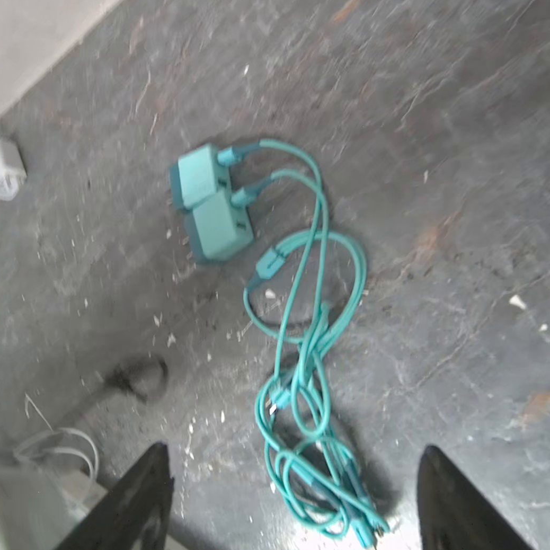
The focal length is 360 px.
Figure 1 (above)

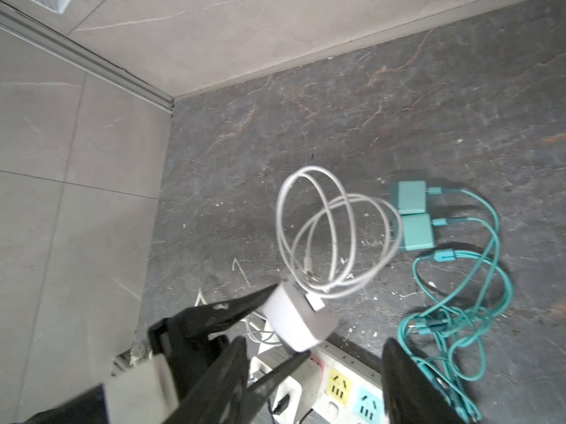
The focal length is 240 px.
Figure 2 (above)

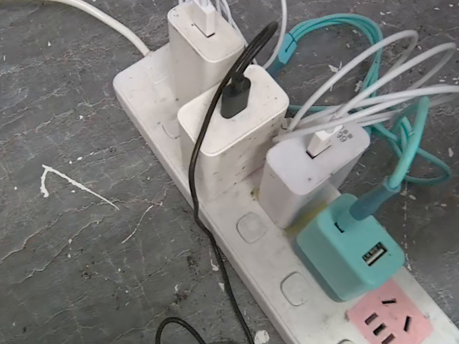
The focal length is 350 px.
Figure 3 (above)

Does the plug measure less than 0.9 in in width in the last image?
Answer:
No.
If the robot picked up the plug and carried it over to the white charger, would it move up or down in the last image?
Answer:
Up.
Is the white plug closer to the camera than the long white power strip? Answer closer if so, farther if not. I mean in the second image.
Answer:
Closer.
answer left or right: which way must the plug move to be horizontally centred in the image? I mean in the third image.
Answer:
Left.
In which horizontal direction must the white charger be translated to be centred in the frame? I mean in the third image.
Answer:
Left.
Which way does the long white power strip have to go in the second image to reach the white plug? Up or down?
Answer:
Up.
